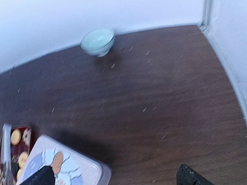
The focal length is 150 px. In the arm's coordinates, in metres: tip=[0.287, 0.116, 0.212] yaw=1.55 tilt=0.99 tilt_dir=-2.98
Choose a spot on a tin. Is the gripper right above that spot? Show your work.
Tin: at (68, 176)
Spot straight below the gripper: (142, 176)
Gap right in the image ≈ -0.127 m
Gap up in the image ≈ -0.001 m
Image right, in the arm's axes = (cos(yaw), sin(yaw)) = (cos(1.55), sin(1.55)) = (0.021, 1.000)
Image up, in the arm's axes = (-sin(yaw), cos(yaw)) = (-1.000, 0.021)
Move = gap right × image right + gap up × image up = -0.127 × (0.021, 1.000) + (-0.001) × (-1.000, 0.021) = (-0.002, -0.127) m
New position = tip + move = (0.287, 0.116) + (-0.002, -0.127) = (0.285, -0.011) m
Length of the move = √((-0.002)² + (-0.127)²) = 0.127 m
Lined up (within 0.02 m)? 0.127 ≥ 0.02, so no
